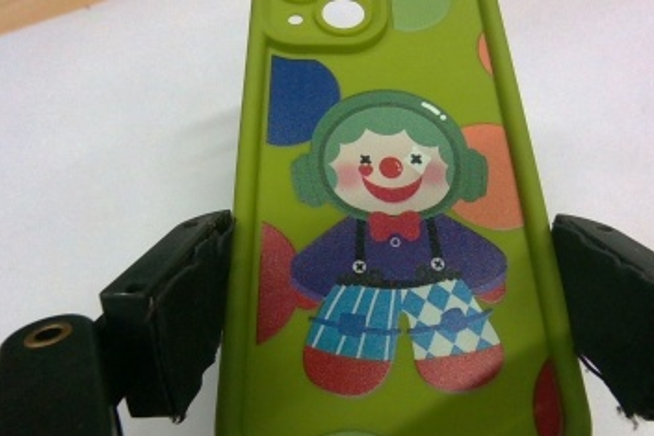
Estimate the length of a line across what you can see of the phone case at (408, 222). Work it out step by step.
Physical size ≈ 6.5 cm
Opposite edges: (236, 222), (547, 222)
Size in the image = 547 - 236 = 311 px
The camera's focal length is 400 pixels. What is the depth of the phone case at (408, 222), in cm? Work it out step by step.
Distance = focal length * physical size / size in the image = 400 * 6.5 / 311 = 8.4 cm
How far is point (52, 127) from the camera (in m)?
0.21
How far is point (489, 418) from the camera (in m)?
0.07
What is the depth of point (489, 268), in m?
0.08
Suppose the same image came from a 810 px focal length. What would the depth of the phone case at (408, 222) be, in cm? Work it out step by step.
Distance = focal length * physical size / size in the image = 810 * 6.5 / 311 = 16.9 cm
